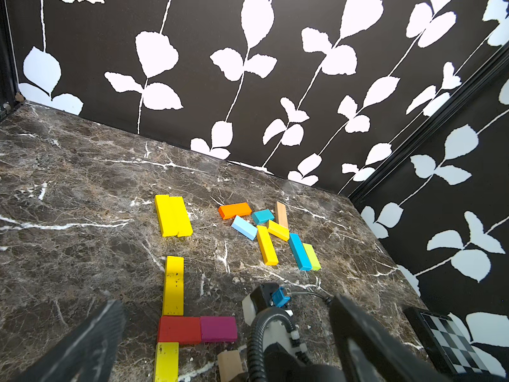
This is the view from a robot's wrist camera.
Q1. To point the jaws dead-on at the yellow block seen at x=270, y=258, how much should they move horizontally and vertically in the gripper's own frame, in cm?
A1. right by 10.4cm, down by 25.9cm

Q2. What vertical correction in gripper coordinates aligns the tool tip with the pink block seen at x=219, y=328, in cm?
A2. down by 24.2cm

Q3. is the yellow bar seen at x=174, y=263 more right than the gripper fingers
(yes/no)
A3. no

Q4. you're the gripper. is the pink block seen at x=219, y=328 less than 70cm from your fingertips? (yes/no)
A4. yes

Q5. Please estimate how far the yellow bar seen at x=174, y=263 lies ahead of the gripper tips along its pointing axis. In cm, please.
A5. approx. 21.0cm

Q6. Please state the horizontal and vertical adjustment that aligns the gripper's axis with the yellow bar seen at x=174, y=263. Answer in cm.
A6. left by 8.3cm, down by 19.1cm

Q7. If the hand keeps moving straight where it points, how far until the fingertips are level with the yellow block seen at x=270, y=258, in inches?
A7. approx. 11.5in

